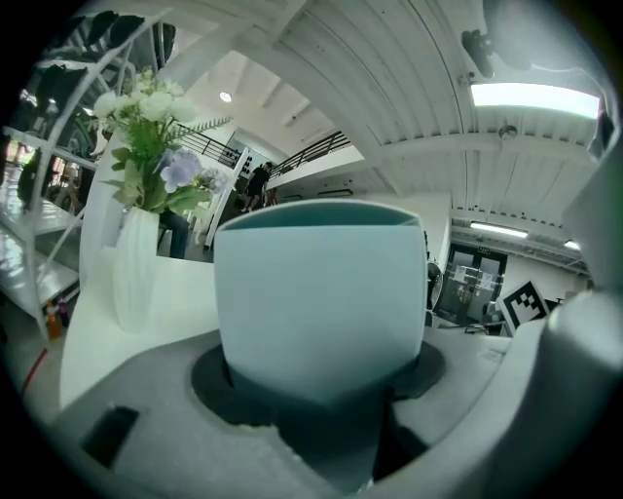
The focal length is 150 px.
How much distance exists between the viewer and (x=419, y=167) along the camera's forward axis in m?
1.946

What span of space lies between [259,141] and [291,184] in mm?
4260

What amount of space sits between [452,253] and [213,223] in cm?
583.9

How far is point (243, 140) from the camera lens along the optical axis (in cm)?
598.5

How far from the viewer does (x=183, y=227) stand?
1075 mm

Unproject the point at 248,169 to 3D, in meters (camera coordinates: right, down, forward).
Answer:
(-3.532, -4.153, 6.925)

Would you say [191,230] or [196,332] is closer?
[196,332]

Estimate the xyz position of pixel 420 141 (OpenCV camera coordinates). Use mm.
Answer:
(1381, -1384, 1441)

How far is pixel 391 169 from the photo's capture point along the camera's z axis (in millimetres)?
2214

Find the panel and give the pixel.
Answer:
(321, 293)

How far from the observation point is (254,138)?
5828mm

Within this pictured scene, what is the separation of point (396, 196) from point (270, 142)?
6.348m

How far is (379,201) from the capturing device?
3.106 meters

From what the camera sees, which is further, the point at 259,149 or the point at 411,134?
the point at 259,149

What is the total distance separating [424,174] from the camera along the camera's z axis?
2.030 meters

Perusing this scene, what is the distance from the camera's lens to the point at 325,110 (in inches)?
54.64

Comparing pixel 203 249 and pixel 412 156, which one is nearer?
pixel 412 156

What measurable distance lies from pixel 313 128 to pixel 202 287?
25.186 feet
